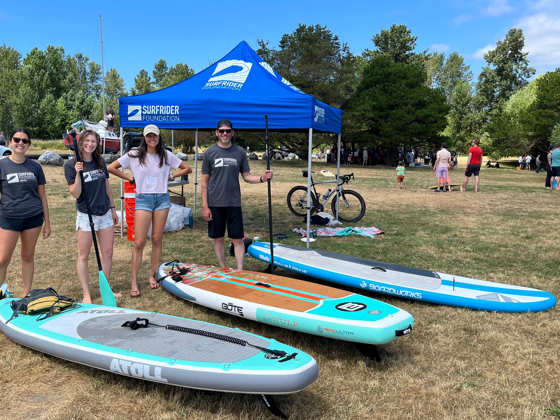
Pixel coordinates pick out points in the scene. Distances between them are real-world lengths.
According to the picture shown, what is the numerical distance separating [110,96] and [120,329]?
67824mm

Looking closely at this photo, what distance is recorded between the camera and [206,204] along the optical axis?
4.99m

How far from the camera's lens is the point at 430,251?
7.06m

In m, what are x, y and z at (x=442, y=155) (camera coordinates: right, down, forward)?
(5.64, -1.92, 15.12)

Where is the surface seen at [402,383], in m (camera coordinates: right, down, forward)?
(0.90, 1.28, 3.21)

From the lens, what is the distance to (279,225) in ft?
29.3

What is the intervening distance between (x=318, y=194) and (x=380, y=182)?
1014 centimetres

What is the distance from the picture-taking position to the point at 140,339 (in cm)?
313

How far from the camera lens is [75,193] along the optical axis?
13.4ft

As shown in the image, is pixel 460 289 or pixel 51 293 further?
pixel 460 289

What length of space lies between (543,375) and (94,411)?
3270 millimetres

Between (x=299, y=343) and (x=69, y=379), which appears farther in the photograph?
(x=299, y=343)

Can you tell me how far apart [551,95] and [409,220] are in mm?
36517

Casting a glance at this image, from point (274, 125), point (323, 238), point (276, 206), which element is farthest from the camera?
point (276, 206)

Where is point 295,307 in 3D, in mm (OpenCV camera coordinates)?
(134, 862, 3792)

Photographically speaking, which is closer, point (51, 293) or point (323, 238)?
point (51, 293)

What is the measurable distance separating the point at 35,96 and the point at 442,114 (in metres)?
37.2

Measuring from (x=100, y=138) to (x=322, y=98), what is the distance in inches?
1106

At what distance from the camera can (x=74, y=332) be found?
328 centimetres

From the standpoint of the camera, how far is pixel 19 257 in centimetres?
607

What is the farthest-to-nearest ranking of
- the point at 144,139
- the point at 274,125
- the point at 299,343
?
the point at 274,125
the point at 144,139
the point at 299,343

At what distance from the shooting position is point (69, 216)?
9.15 m

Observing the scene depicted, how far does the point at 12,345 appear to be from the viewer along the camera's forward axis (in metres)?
3.53
